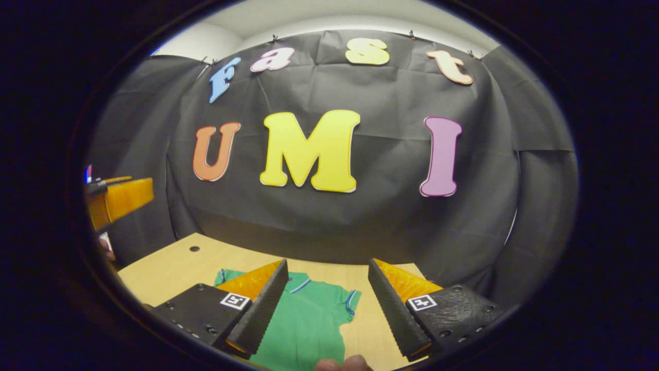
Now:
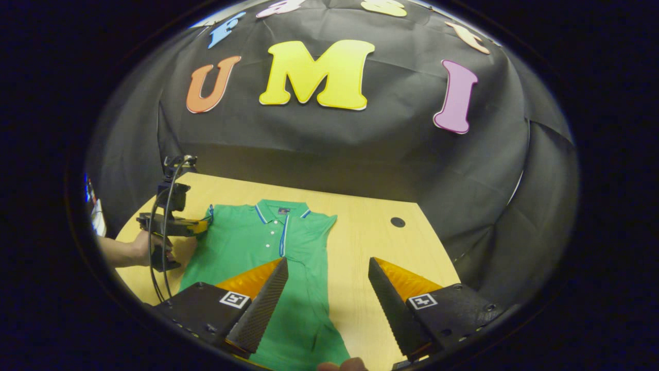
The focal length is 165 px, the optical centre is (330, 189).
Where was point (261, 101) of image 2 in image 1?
[262, 181]
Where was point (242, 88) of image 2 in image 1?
[243, 162]
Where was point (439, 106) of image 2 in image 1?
[424, 174]
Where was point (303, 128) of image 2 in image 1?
[301, 209]
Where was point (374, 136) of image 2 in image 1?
[365, 214]
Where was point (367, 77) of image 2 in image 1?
[354, 154]
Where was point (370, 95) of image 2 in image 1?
[358, 175]
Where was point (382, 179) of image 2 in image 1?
[377, 249]
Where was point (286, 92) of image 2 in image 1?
[283, 174]
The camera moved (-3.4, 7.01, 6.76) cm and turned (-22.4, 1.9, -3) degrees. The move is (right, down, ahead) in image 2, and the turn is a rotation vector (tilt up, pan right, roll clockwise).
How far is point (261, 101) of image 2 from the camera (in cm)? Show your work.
In image 1: (262, 181)
Lens distortion: too large to triangulate
Depth ≈ 43.9 cm
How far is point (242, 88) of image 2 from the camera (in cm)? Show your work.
In image 1: (243, 162)
Lens distortion: too large to triangulate
Depth ≈ 41.3 cm
